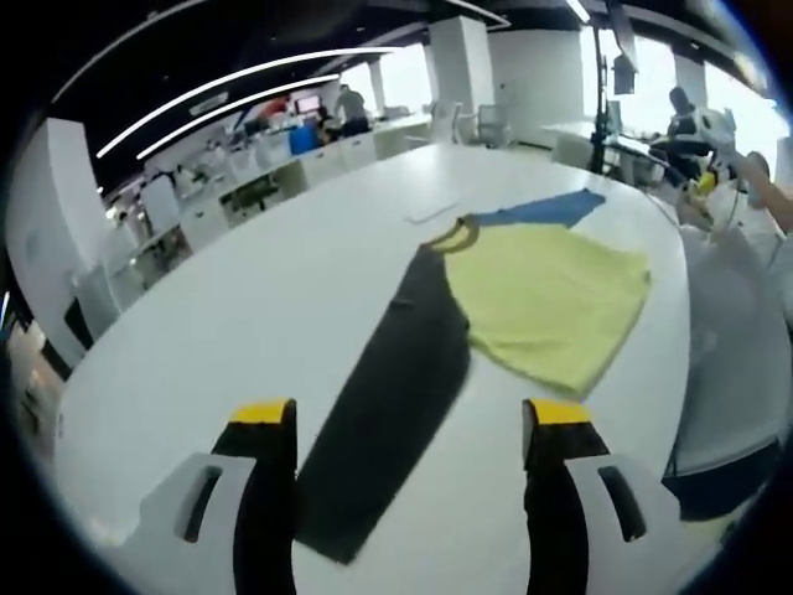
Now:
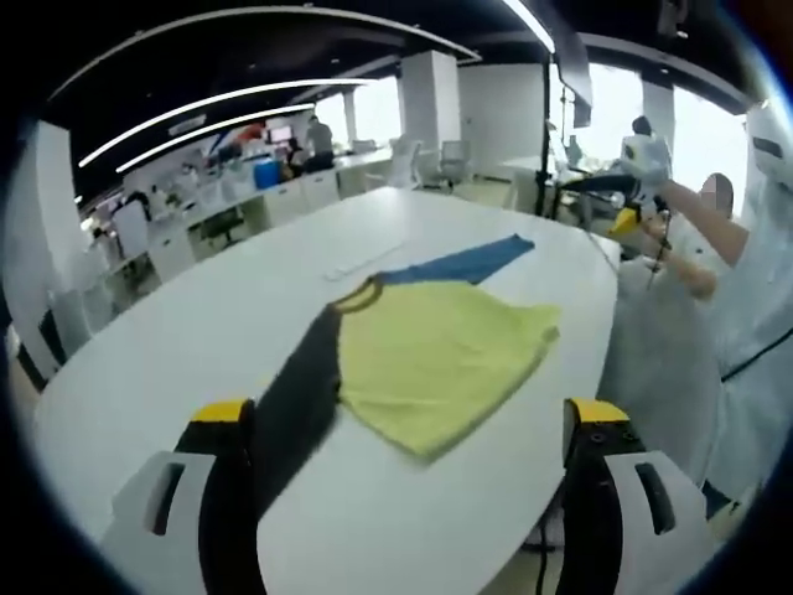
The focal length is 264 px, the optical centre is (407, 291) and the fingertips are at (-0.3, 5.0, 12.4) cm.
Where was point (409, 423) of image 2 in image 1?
[555, 359]
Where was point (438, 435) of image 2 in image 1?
[586, 370]
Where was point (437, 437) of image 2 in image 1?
[587, 372]
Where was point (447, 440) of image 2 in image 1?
[594, 375]
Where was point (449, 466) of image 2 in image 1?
[602, 399]
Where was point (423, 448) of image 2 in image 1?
[578, 383]
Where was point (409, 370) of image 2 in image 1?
[536, 306]
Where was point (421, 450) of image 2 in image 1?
[578, 386]
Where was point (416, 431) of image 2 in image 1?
[566, 368]
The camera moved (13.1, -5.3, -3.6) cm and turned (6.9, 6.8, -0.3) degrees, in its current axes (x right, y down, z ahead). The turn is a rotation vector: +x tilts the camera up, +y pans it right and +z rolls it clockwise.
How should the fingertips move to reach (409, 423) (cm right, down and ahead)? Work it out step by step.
Match in image 1: (555, 359)
Lens distortion: too large to triangulate
Depth by eye ≈ 29.7 cm
Right of the camera ≈ 0.2 cm
Down from the camera ≈ 16.2 cm
From the fingertips = (right, down, depth) - fingertips = (0.2, 16.2, 29.7) - (-0.3, 5.0, 12.4) = (0.5, 11.2, 17.3) cm
Would the fingertips close on that exact spot? no
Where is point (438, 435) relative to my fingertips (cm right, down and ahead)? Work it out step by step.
Match in image 1: (586, 370)
Lens distortion: too large to triangulate
Depth by eye ≈ 27.7 cm
Right of the camera ≈ 3.6 cm
Down from the camera ≈ 17.0 cm
From the fingertips = (right, down, depth) - fingertips = (3.6, 17.0, 27.7) - (-0.3, 5.0, 12.4) = (3.9, 12.0, 15.3) cm
Would the fingertips close on that exact spot? no
